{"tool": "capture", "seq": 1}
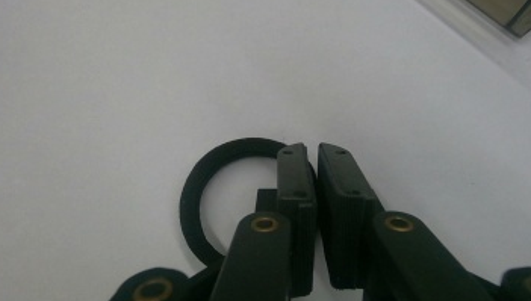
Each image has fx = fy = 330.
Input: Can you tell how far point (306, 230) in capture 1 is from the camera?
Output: ~2.7 inches
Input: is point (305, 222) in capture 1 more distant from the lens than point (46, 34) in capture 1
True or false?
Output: False
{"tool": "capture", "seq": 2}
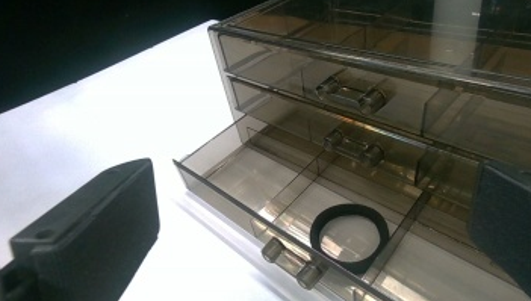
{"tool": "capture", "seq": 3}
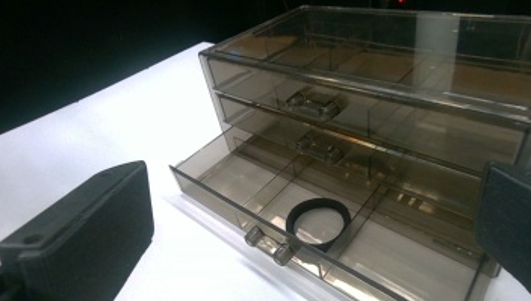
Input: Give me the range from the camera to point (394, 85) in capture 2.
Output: ~5.8 inches
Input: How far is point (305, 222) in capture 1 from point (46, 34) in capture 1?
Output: ~5.8 inches
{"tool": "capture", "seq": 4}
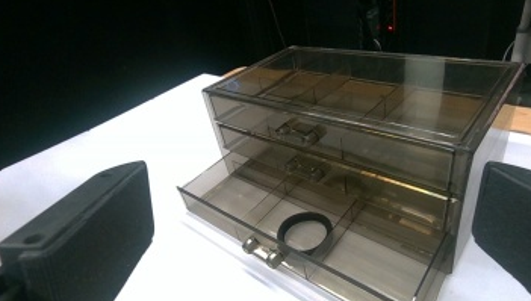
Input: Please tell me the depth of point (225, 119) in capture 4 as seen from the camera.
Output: ~12.5 inches
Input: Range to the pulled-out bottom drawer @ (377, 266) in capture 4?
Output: ~9.2 inches
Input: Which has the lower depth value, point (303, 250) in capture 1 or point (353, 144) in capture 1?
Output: Point (303, 250) in capture 1
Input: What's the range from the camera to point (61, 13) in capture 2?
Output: ~35.7 inches
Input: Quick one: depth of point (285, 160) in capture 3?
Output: ~10.5 inches
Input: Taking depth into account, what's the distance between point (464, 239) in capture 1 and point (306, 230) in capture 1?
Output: ~2.7 inches
